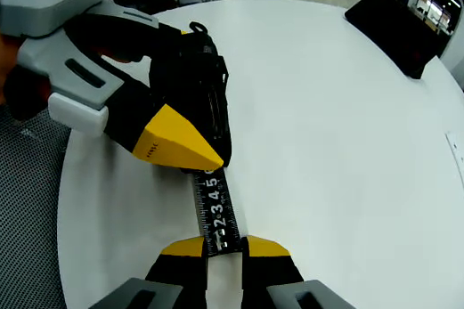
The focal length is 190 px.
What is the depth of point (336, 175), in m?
0.15
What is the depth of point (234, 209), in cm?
14.0
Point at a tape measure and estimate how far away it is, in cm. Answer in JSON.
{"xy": [215, 208], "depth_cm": 11.4}
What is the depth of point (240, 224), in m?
0.13
